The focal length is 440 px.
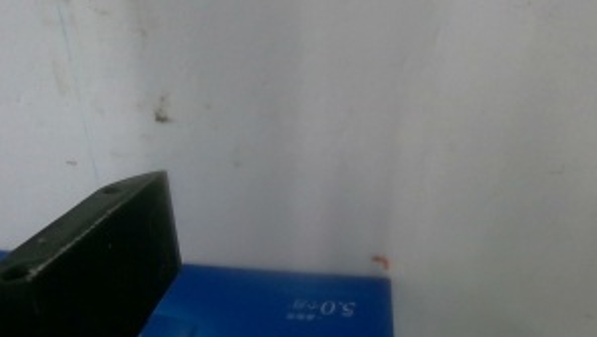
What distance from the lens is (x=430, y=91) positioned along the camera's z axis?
0.20 m

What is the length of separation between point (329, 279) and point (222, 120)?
10.2 cm

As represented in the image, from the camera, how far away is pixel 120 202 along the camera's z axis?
0.263 ft

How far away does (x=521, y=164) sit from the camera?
0.670ft

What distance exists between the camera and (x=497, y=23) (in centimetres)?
18.2

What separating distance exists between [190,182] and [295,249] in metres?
0.07

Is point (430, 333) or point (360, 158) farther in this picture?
point (430, 333)

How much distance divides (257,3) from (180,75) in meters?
0.05

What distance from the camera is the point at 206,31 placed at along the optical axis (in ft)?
0.67

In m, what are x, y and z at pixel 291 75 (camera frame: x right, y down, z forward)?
(-0.003, -0.043, 0.205)

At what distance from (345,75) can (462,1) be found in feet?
0.20

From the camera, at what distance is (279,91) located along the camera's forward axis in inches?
8.24

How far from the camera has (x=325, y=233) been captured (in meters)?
0.23

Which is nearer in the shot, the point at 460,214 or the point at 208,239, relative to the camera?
the point at 460,214

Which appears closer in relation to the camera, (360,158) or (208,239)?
(360,158)

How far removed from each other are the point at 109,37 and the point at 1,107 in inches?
2.84

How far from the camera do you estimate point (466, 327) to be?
9.69 inches

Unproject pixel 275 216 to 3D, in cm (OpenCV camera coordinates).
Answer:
(-1.2, 2.6, 23.6)

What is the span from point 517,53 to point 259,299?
0.561 ft

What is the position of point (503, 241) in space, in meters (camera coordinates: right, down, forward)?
(0.109, 0.039, 0.222)

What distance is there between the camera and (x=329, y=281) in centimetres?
23.7
